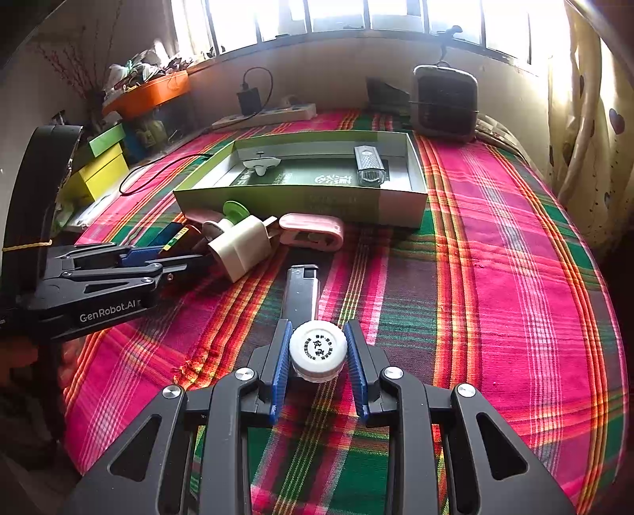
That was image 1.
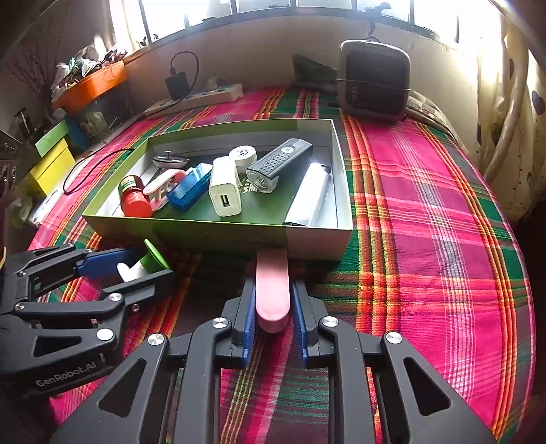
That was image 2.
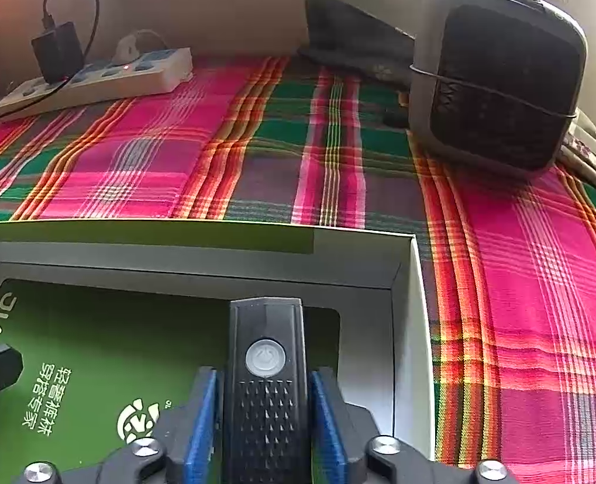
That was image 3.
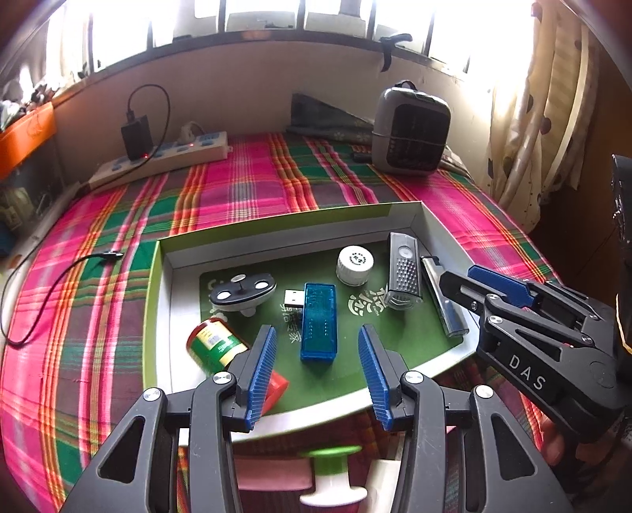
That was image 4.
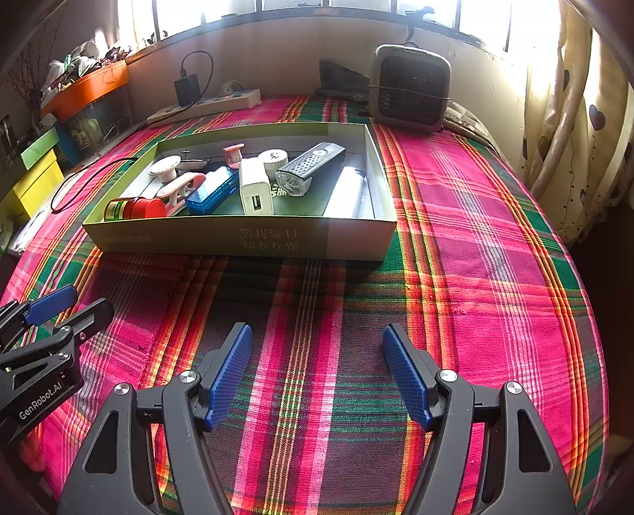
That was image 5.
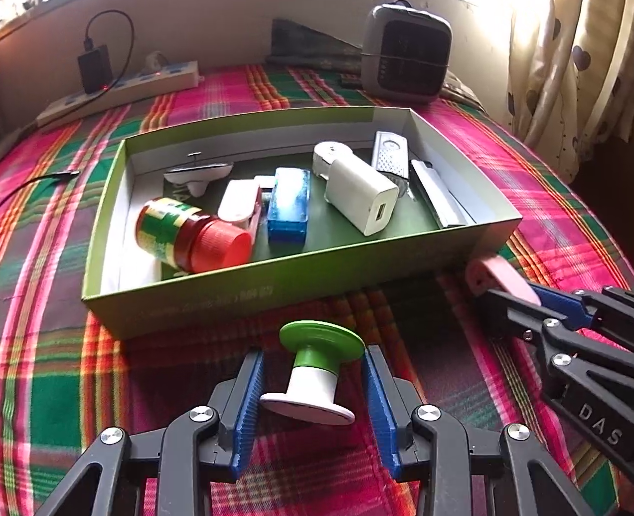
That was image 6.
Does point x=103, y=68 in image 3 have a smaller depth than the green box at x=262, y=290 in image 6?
No
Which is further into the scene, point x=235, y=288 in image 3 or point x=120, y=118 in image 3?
Point x=120, y=118 in image 3
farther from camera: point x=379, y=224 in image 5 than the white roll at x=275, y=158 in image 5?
No
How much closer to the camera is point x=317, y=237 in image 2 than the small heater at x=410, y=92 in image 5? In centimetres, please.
13.8 centimetres
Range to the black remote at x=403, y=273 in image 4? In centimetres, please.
About 17.2 centimetres
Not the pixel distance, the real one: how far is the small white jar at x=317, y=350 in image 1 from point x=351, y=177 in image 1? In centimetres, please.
About 20.3 centimetres
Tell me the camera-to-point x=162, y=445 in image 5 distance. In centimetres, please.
About 8.0 centimetres
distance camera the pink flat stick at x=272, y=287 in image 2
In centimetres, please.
About 10.4 centimetres
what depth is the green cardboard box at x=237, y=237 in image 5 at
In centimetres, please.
About 13.8 centimetres
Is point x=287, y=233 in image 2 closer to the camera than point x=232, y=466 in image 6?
No
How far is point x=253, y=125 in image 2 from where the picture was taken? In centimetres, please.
About 21.1 centimetres
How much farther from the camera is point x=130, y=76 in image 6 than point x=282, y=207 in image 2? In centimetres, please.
16.4 centimetres
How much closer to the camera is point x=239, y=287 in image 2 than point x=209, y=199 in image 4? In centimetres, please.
12.0 centimetres
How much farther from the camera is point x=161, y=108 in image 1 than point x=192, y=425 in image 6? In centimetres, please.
38.6 centimetres
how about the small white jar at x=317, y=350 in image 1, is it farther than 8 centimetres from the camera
Yes
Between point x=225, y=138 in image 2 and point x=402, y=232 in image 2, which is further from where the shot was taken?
Point x=225, y=138 in image 2
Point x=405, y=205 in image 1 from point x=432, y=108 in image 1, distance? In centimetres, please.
About 27.0 centimetres
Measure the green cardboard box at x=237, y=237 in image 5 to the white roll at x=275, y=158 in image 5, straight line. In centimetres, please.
About 9.6 centimetres
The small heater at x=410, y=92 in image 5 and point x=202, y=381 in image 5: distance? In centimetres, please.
About 37.5 centimetres
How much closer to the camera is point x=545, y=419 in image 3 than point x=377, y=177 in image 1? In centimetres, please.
10.6 centimetres
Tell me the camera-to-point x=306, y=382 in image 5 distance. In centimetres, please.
About 10.7 centimetres
